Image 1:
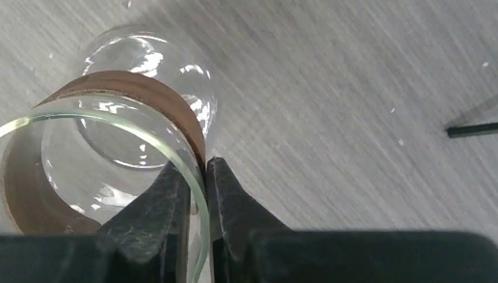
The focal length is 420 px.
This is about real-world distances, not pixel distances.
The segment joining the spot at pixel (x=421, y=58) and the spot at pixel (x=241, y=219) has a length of 197 mm.
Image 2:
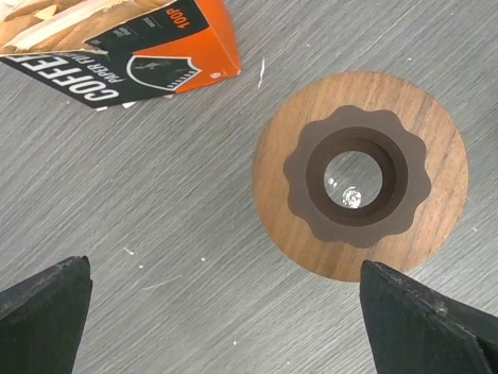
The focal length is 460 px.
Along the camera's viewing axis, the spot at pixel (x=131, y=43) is 289 mm out.
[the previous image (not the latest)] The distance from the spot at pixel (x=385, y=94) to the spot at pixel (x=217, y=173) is 164 mm.
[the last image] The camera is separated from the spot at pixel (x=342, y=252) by 217 mm.
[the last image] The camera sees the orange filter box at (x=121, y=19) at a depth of 260 mm.
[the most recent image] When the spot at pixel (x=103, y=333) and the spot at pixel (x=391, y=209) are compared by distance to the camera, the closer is the spot at pixel (x=391, y=209).
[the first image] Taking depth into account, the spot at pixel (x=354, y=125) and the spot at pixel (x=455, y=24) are 78 mm apart.
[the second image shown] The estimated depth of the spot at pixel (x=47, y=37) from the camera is 266 mm.
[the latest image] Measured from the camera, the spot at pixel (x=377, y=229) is 215 mm away.
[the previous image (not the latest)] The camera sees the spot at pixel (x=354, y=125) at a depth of 256 mm.
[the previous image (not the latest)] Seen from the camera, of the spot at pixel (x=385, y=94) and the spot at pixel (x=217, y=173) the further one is the spot at pixel (x=385, y=94).
